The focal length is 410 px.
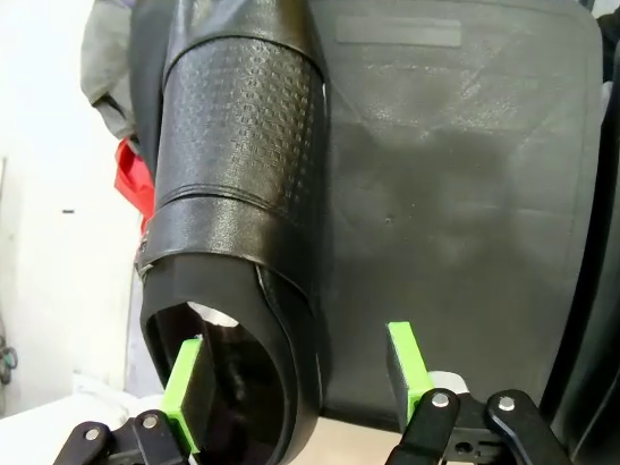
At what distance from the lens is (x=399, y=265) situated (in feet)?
0.698

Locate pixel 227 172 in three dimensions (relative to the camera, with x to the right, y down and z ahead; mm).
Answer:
(-30, -22, 148)

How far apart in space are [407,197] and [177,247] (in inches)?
4.62

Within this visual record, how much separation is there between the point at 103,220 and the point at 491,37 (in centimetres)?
163.0

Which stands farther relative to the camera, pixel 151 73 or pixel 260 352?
pixel 151 73

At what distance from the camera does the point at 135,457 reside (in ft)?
0.300

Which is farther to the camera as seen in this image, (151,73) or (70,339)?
(70,339)

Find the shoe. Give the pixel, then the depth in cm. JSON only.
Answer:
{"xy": [234, 214], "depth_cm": 14.3}

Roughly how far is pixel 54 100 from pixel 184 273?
2.025 meters

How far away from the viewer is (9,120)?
177.3cm

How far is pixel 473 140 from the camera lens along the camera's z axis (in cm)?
18.6

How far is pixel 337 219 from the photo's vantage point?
0.218 meters

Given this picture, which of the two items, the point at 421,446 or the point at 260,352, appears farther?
the point at 260,352

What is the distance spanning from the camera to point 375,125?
200 millimetres

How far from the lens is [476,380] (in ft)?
0.695

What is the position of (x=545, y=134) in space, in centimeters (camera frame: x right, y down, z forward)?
(11.4, -4.7, 17.3)

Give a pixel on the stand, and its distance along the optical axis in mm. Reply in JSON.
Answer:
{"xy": [461, 183], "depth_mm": 193}

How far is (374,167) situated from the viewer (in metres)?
0.205

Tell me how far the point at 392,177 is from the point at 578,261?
10.7cm
